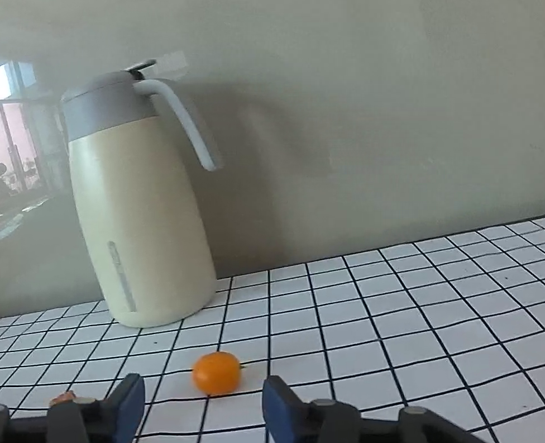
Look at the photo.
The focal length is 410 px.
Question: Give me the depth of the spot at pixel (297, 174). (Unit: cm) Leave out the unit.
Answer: 52.6

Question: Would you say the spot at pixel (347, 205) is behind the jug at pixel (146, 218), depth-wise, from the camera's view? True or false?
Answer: True.

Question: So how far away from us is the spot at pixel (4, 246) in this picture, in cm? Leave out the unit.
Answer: 54.5

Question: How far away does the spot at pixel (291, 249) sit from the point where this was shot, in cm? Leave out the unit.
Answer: 54.8

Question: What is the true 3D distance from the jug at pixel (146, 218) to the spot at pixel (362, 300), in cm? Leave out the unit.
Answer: 22.7

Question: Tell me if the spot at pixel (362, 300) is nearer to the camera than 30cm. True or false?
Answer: False.

